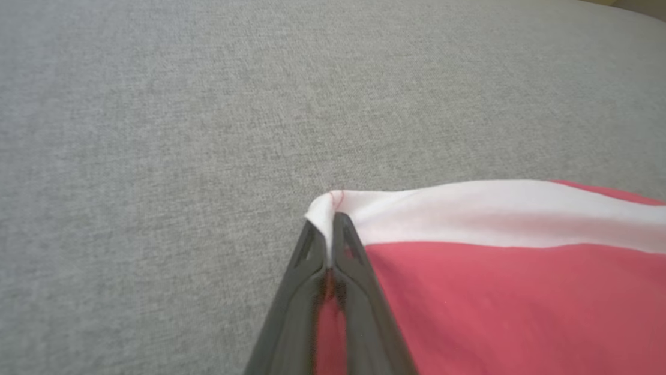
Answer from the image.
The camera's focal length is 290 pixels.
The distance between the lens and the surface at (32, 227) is 9 centimeters.
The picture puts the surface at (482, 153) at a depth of 14 centimeters.
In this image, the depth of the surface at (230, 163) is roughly 11 centimeters.
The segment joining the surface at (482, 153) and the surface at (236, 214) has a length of 11 centimeters.
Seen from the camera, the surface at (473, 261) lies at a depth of 11 centimeters.
